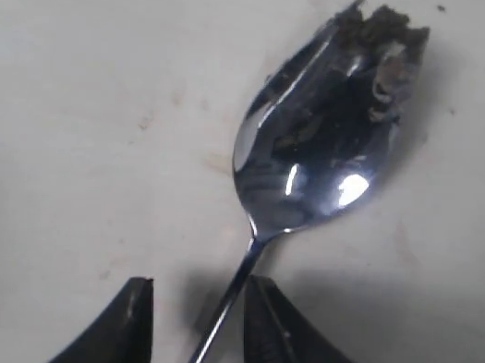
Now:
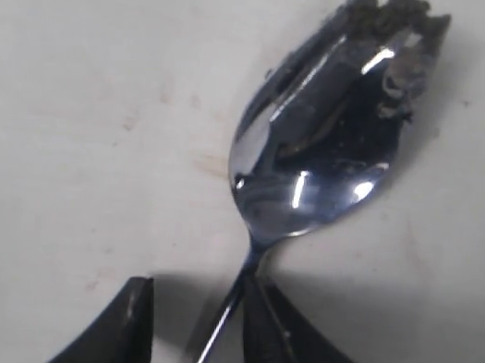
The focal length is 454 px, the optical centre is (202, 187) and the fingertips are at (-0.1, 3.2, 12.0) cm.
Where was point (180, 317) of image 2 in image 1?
[184, 307]
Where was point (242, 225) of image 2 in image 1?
[245, 219]
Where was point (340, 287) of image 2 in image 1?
[336, 281]
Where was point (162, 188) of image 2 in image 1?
[171, 186]
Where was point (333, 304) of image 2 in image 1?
[328, 296]
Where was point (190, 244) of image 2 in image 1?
[196, 239]
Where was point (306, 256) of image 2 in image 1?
[304, 250]
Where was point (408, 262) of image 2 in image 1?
[399, 258]
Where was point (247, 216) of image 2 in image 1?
[249, 211]
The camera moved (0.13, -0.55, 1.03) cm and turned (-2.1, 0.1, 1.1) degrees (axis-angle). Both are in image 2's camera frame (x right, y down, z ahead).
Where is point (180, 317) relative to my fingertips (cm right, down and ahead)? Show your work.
Same point in image 1: (184, 307)
Lens distortion: small
Corrected for the turn = (184, 307) rotated by (2.1, -0.1, -1.1) degrees = (185, 290)
Shift in y = 290 − 317 = -27 px
Pixels from centre = 290 − 187 = 103 px
Depth = (focal length × move down − pixels from centre × move ahead) / shift = (454 × (-0.55) − 103 × 1.03) / (-27) = (-249.7 − 106.09) / (-27) = -355.79 / (-27) = 13.2 cm
Right of the camera = (x − centre x) × depth / focal length = (180 − 202) × 13.2 / 454 = -0.6 cm
Down from the camera = (y − centre y) × depth / focal length = (317 − 187) × 13.2 / 454 = 3.8 cm
From the fingertips = (right, down, depth) − fingertips = (-0.6, 3.8, 13.2) − (-0.1, 3.2, 12.0) = (-0.5, 0.6, 1.2) cm
Between the fingers? maybe
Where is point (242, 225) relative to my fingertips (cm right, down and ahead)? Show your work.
Same point in image 1: (245, 219)
Lens distortion: small
Corrected for the turn = (245, 219) rotated by (2.1, -0.1, -1.1) degrees = (245, 201)
Shift in y = 201 − 225 = -24 px
Pixels from centre = 201 − 187 = 14 px
Depth = (focal length × move down − pixels from centre × move ahead) / shift = (454 × (-0.55) − 14 × 1.03) / (-24) = (-249.7 − 14.42) / (-24) = -264.12 / (-24) = 11.0 cm
Right of the camera = (x − centre x) × depth / focal length = (242 − 202) × 11.0 / 454 = 1.0 cm
Down from the camera = (y − centre y) × depth / focal length = (225 − 187) × 11.0 / 454 = 0.9 cm
From the fingertips = (right, down, depth) − fingertips = (1.0, 0.9, 11.0) − (-0.1, 3.2, 12.0) = (1.1, -2.3, -1.0) cm
Between the fingers? no
